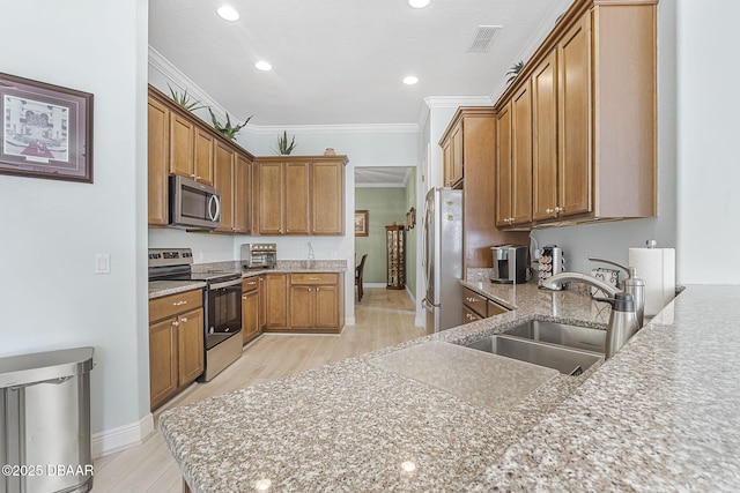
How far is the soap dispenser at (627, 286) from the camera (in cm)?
103.1
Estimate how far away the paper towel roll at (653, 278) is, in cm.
131.9
